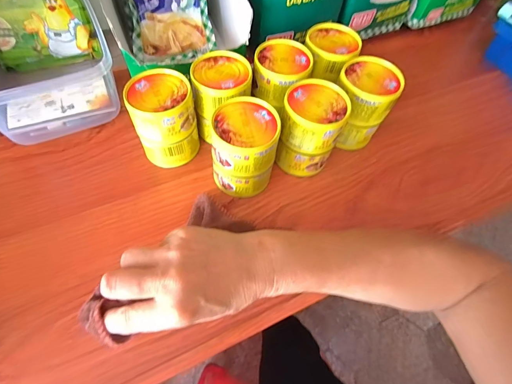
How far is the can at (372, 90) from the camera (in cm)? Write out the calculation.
Edge pixels: (371, 55), (371, 125)
Actual span ≈ 8.7 cm
Span in the image = 125 - 55 = 70 px
Focal length ≈ 280 px
Depth = focal length * actual span / span in the image = 280 * 8.7 / 70 = 34.8 cm
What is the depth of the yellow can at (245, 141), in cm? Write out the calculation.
Edge pixels: (245, 96), (245, 176)
Actual span ≈ 8.7 cm
Span in the image = 176 - 96 = 80 px
Depth = focal length * actual span / span in the image = 280 * 8.7 / 80 = 30.4 cm
